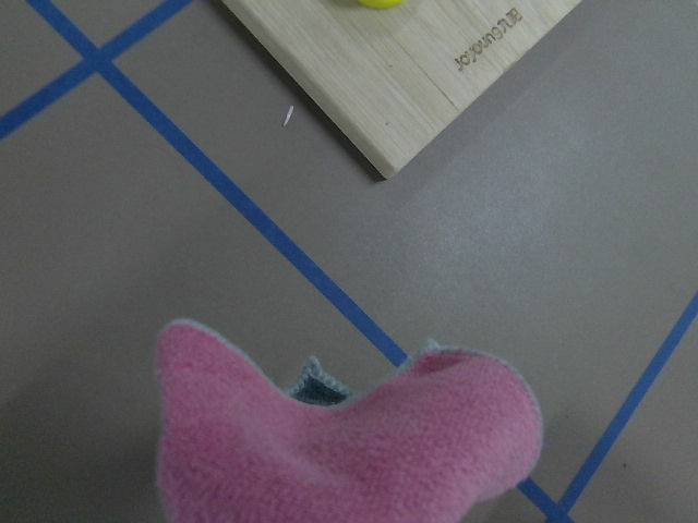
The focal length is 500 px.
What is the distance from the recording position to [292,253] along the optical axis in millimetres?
301

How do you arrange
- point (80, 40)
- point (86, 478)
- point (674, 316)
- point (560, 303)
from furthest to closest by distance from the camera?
point (674, 316), point (560, 303), point (80, 40), point (86, 478)

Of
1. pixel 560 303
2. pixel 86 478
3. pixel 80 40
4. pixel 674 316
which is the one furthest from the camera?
pixel 674 316

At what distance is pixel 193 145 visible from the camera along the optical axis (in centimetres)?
29.5

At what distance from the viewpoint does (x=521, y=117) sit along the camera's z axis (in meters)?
0.359

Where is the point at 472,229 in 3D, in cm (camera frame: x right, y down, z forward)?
(8.1, -2.0, 33.5)

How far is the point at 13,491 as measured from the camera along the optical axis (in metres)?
0.246

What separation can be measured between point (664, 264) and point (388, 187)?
0.221 m

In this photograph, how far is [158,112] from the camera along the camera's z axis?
29.3 cm

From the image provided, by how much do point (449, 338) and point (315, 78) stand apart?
7.13 inches

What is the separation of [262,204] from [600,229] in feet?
0.790

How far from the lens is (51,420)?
0.255 m

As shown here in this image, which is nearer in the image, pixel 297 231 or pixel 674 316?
pixel 297 231

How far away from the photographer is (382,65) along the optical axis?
12.53 inches

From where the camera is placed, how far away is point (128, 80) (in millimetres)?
291

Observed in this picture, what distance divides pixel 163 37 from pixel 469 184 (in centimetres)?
21.2

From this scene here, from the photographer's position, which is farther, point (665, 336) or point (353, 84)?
point (665, 336)

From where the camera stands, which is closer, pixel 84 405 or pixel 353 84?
pixel 84 405

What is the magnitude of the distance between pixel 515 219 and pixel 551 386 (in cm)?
11.4

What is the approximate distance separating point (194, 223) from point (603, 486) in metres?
0.311

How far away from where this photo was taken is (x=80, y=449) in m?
0.256

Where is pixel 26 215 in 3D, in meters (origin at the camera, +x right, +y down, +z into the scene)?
(-0.171, -0.024, 0.266)

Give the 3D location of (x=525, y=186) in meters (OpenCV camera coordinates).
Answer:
(0.122, -0.051, 0.351)
